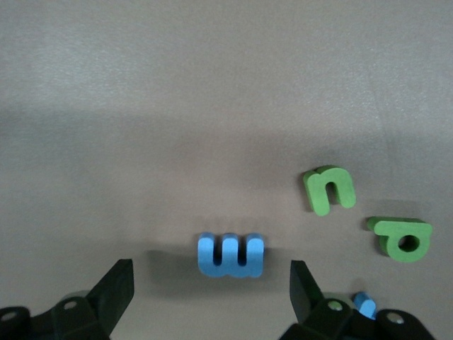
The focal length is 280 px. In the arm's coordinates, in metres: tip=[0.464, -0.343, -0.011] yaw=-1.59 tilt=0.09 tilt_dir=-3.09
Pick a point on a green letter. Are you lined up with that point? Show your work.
Green letter: pixel (318, 178)
Spot straight below the gripper: (211, 276)
Error right in the picture: about 0.058 m
Error up in the picture: about 0.061 m
Picture right, in the arm's axes = (cos(yaw), sin(yaw)) = (cos(-1.59), sin(-1.59)) = (-0.019, -1.000)
Picture up, in the arm's axes = (-sin(yaw), cos(yaw)) = (1.000, -0.019)
Move = error right * picture right + error up * picture up = 0.058 * (-0.019, -1.000) + 0.061 * (1.000, -0.019) = (0.060, -0.059) m
New position = tip + move = (0.464, -0.343) + (0.060, -0.059) = (0.524, -0.402) m
Length of the move = sqrt(0.060^2 + (-0.059)^2) = 0.084 m
Lined up (within 0.02 m)? 0.084 >= 0.02, so no
